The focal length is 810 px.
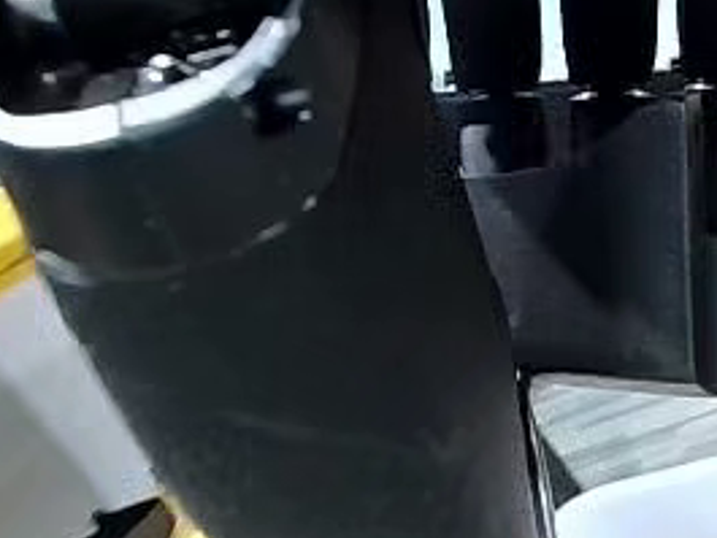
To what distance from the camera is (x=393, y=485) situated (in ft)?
0.25

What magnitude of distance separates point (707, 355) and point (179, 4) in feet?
0.21

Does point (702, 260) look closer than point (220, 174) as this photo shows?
No

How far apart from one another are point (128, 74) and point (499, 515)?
0.174ft

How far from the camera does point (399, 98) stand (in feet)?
0.20

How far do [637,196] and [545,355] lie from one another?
0.067 ft

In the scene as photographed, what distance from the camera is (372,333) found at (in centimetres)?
6.7

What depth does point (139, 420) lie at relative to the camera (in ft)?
0.24

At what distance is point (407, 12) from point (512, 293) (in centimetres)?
4.0

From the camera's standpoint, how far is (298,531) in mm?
80

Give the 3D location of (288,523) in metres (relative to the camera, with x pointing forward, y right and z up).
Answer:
(0.080, -0.006, -0.022)

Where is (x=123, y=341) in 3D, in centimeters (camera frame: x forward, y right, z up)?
(6.8, -1.7, -0.5)

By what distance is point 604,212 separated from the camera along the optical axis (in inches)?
3.39

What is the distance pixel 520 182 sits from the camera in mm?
90

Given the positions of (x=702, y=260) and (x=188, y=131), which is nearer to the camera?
(x=188, y=131)

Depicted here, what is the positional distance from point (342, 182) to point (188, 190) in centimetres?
1.0

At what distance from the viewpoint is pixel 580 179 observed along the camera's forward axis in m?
0.09

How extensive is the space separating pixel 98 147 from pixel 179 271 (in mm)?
11

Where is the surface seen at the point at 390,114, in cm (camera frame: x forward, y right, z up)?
(6.1, 0.2, 1.2)

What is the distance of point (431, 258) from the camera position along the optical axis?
0.07 meters
